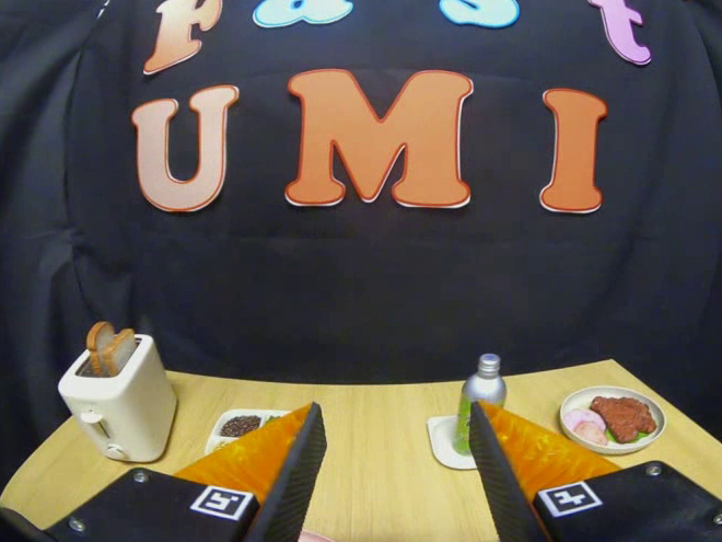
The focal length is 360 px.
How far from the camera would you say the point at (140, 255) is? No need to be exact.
79cm
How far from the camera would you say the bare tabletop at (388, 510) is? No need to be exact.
36cm
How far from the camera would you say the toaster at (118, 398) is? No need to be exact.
37cm
